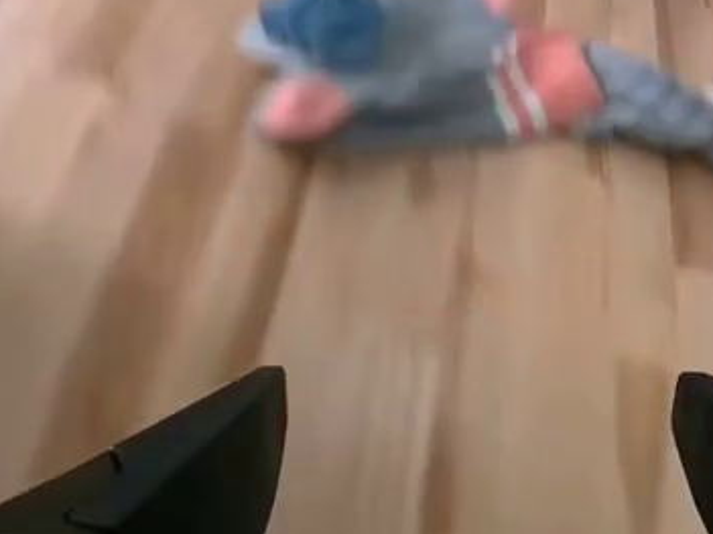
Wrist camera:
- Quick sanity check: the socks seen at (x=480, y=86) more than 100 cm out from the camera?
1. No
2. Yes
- 1
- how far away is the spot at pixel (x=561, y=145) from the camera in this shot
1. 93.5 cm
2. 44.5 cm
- 2
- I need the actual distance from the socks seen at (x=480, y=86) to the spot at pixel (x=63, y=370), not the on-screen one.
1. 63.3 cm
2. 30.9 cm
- 2
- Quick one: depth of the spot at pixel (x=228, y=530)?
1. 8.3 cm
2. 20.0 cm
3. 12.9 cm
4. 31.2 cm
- 1
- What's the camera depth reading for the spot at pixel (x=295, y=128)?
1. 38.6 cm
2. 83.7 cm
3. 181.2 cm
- 1
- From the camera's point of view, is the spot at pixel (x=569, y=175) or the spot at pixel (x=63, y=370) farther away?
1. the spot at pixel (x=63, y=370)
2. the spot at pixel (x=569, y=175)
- 2
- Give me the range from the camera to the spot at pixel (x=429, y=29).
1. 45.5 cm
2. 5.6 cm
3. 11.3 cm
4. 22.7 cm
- 1
